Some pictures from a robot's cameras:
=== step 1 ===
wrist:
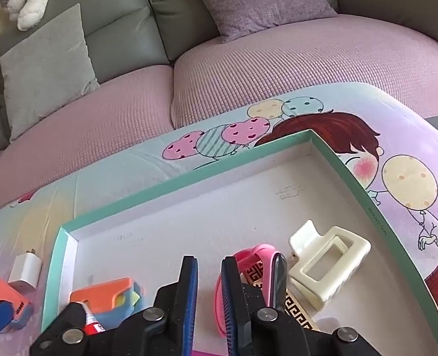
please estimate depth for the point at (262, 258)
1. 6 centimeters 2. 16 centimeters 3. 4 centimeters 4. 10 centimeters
2

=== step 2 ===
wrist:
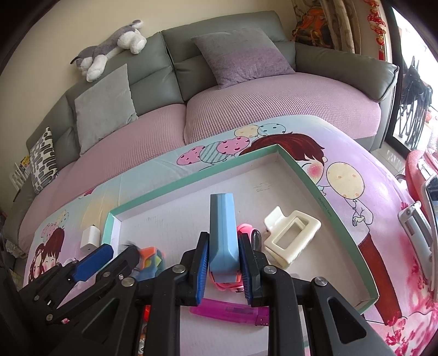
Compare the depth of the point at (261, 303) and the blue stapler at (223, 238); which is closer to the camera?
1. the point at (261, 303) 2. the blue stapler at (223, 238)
1

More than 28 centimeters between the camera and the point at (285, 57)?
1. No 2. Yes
2

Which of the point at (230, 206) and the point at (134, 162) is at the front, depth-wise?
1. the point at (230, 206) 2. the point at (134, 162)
1

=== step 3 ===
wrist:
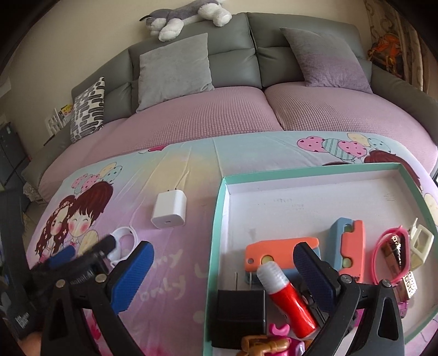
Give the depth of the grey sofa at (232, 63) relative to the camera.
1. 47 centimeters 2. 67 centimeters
2

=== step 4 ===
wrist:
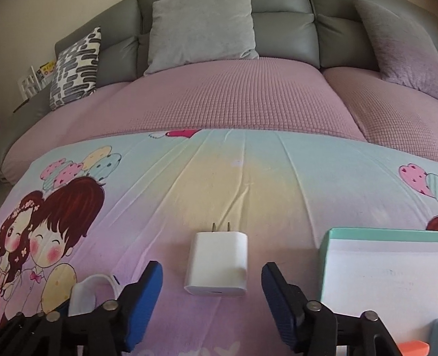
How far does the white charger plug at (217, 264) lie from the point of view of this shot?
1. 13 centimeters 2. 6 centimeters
1

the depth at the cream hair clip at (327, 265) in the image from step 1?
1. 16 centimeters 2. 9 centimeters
1

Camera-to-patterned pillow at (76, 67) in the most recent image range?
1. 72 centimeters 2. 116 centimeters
1

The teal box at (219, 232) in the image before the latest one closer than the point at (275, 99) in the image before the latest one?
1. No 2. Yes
2

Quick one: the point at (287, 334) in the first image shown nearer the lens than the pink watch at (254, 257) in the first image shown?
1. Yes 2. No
1

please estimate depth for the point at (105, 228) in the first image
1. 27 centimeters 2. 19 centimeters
1

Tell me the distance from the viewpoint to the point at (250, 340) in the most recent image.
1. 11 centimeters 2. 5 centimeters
1

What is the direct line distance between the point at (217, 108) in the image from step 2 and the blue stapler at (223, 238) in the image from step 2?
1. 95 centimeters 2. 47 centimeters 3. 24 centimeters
2

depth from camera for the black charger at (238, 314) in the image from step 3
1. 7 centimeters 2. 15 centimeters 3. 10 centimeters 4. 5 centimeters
3

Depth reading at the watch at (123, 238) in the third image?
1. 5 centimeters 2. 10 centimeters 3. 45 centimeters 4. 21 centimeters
4

